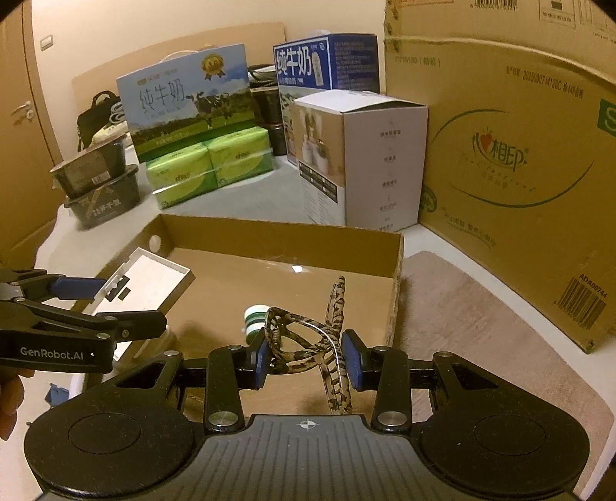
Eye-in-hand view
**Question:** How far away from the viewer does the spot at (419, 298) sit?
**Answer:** 306 millimeters

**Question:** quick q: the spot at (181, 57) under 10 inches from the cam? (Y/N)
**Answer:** N

